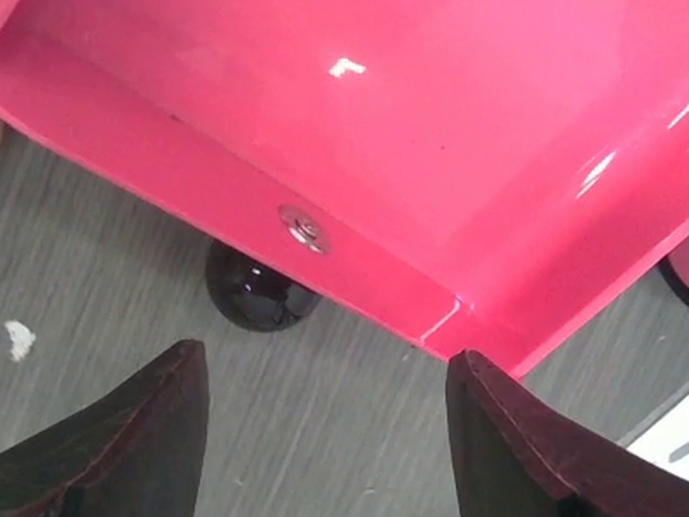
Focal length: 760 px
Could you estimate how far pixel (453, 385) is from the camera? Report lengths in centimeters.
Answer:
13.8 cm
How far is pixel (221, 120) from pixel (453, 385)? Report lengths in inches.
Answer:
3.5 in
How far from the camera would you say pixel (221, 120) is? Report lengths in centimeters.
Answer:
18.4 cm
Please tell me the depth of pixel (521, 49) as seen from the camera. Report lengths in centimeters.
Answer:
19.5 cm
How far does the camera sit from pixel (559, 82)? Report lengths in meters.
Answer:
0.202 m
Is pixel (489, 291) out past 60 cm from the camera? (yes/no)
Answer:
no
